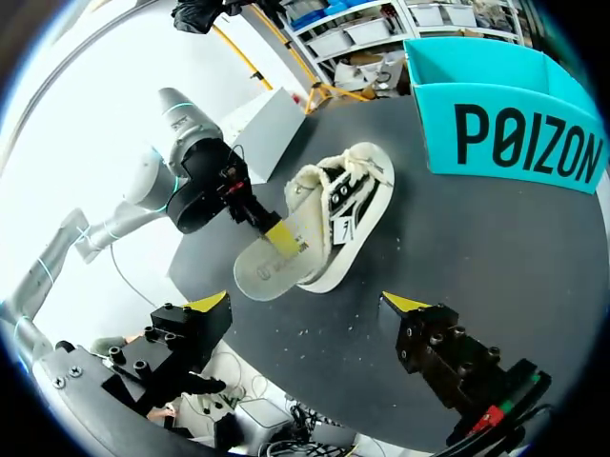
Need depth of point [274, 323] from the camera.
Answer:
roughly 29.7 cm
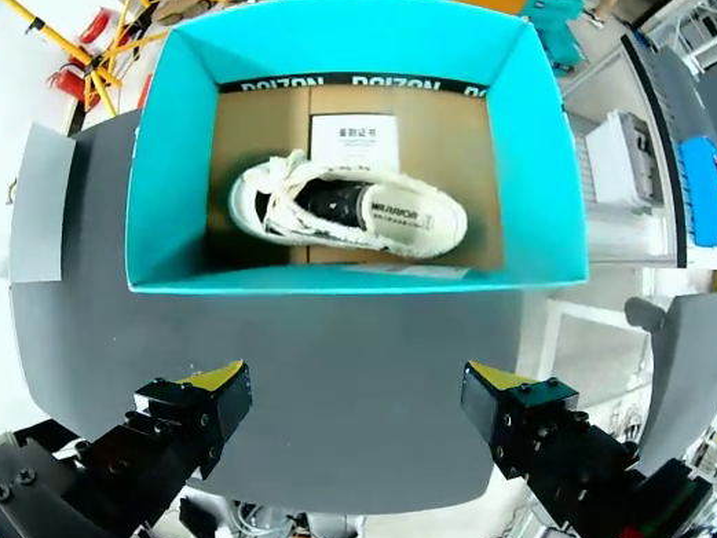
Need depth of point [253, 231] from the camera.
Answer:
roughly 30.3 cm
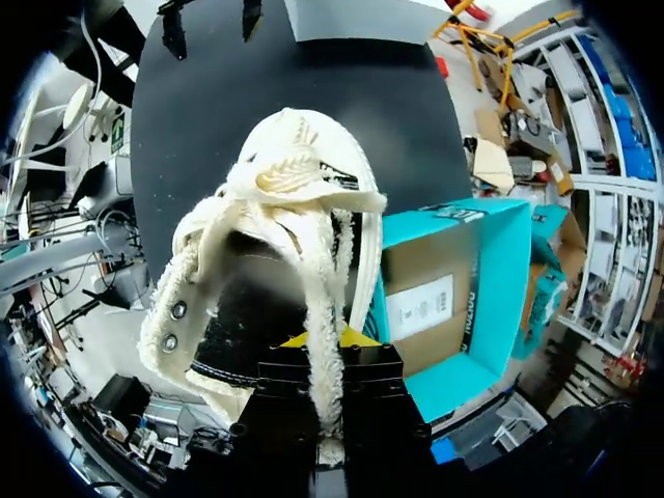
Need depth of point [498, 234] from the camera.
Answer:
roughly 32.6 cm
